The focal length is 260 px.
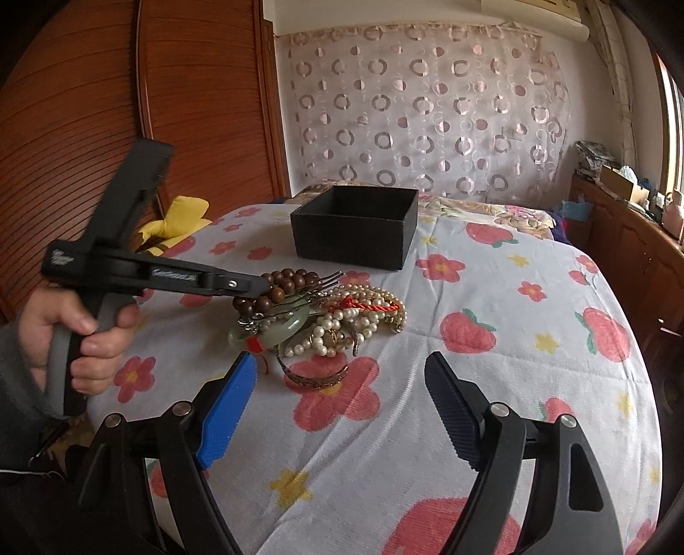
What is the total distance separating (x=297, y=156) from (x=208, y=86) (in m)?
1.477

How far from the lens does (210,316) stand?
23.8cm

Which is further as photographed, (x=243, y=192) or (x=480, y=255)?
(x=243, y=192)

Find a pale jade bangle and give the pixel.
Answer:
[281,328]

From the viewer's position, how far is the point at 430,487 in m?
0.105

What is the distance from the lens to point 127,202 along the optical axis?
112 mm

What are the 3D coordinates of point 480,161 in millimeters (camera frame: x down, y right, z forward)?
(-965, 1065, 1636)

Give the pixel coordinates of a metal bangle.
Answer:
(314, 377)

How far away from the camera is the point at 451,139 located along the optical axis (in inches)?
64.23

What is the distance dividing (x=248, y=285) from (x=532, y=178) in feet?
7.127

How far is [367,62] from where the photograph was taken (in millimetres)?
1467

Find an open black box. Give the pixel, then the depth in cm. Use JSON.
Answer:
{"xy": [354, 230], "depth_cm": 26.3}

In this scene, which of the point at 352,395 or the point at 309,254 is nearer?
the point at 352,395

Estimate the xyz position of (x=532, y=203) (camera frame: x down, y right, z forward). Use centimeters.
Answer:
(-66.4, 150.8, 159.4)

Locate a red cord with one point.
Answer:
(364, 305)

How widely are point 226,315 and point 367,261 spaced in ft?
0.508

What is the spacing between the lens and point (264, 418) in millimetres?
150

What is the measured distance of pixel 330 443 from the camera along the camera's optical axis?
0.442ft

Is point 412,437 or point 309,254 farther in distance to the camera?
point 309,254

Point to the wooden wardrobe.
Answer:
(86, 106)

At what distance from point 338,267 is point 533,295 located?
21.5 centimetres

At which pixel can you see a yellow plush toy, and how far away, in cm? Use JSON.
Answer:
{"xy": [179, 217], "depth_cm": 63.2}

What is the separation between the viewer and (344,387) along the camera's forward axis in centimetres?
16.7
